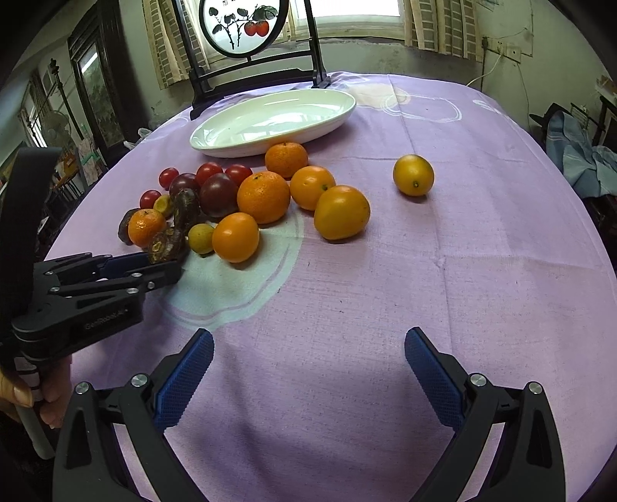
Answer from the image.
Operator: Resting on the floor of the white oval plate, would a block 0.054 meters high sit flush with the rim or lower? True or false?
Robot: False
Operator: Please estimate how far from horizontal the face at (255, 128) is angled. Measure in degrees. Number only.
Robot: 1
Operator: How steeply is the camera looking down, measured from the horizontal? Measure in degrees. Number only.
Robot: 50
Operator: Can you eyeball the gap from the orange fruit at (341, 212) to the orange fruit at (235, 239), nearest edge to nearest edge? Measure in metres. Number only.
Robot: 0.040
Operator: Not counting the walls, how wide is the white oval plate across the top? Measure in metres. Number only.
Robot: 0.230
